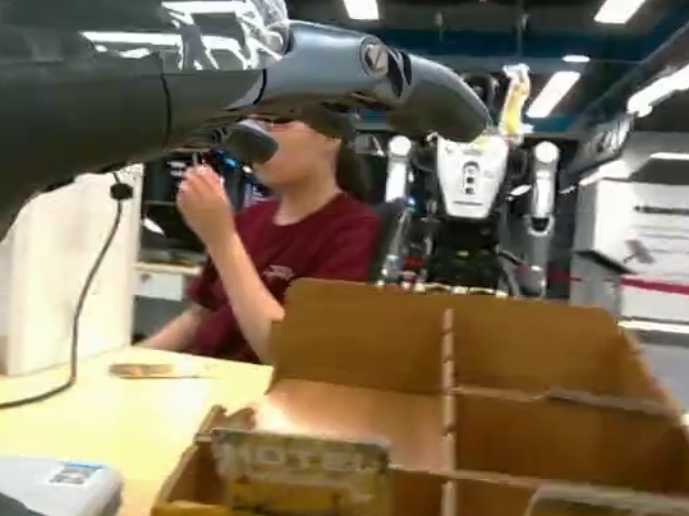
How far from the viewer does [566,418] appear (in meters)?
0.240

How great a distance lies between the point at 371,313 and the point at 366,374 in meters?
0.037

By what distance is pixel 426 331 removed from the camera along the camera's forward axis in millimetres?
317

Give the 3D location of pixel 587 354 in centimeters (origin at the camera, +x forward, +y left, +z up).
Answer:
(30.4, -13.5, -5.4)

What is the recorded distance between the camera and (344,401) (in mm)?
306

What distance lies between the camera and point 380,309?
1.050 feet

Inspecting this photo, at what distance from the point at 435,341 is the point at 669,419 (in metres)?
0.123

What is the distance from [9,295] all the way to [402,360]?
437 mm

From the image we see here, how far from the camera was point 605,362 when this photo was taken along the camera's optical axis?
30.2 centimetres

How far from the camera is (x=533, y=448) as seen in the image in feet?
0.804

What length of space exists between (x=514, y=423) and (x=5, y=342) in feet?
1.720

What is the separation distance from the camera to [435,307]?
315 millimetres

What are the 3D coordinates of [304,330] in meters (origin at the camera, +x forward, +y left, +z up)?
(0.325, 0.024, -0.043)

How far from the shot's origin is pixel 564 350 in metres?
0.305

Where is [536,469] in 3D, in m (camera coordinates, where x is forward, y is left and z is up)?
(0.246, -0.086, -0.095)

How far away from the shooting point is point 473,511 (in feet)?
0.651
